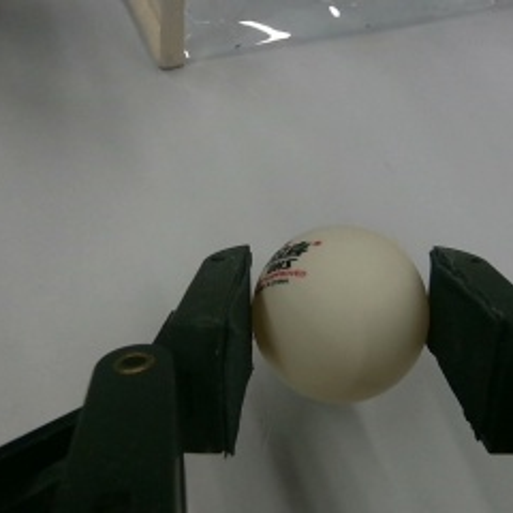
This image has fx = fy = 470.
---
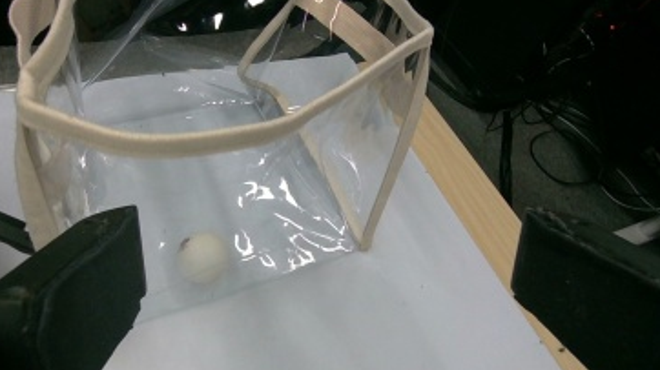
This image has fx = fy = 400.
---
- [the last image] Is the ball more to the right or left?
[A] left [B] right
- A
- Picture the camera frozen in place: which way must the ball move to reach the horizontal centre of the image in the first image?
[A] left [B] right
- A
